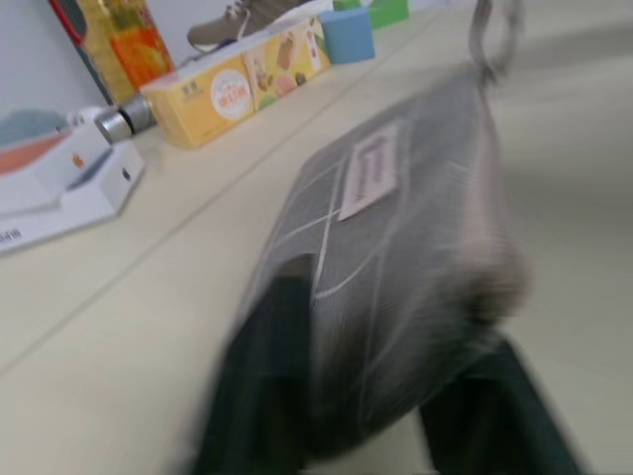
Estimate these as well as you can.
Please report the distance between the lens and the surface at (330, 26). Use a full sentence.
In camera coordinates, the surface at (330, 26) has a depth of 467 mm.
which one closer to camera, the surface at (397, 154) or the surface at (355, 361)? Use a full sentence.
Of the surface at (397, 154) and the surface at (355, 361), nearest the camera position is the surface at (355, 361).
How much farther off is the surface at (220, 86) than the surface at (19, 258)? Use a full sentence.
The extra depth of the surface at (220, 86) over the surface at (19, 258) is 84 mm.
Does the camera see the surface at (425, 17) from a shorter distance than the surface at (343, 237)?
No
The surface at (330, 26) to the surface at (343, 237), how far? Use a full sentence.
Measured in 3D, the distance from the surface at (330, 26) to the surface at (343, 237) is 440 mm.
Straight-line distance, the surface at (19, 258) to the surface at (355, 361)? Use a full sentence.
The surface at (19, 258) and the surface at (355, 361) sit about 335 mm from each other.
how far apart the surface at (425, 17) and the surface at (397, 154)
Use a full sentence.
distance from the surface at (425, 17) to the surface at (397, 154) is roughly 561 mm
